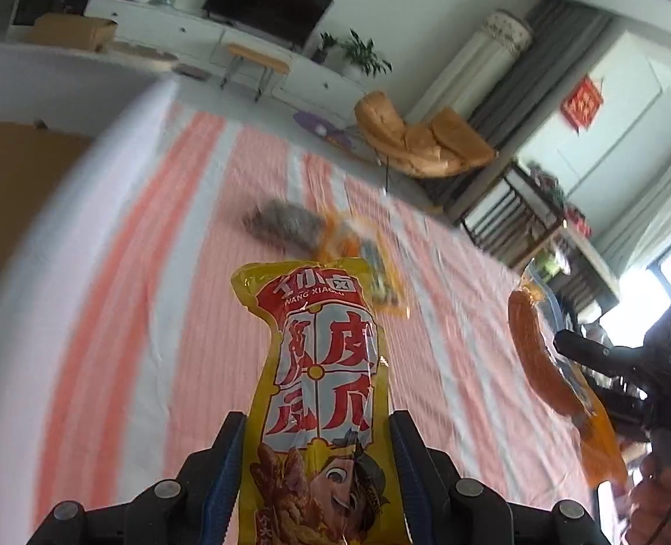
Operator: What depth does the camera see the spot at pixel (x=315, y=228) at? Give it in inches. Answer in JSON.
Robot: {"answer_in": 15.1}
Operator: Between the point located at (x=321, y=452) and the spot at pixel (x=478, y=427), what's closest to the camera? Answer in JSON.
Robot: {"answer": "point located at (x=321, y=452)"}
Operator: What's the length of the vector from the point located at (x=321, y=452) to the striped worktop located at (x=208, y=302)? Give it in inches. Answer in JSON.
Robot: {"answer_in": 8.0}
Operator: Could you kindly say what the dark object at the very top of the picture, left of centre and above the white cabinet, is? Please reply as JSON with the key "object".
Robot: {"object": "television"}
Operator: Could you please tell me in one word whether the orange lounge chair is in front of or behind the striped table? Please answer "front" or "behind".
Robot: Behind
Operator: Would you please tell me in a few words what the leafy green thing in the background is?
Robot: A potted plant
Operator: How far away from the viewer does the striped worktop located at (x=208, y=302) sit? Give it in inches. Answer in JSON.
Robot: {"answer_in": 10.6}
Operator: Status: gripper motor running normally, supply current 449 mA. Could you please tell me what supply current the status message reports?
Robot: 449 mA
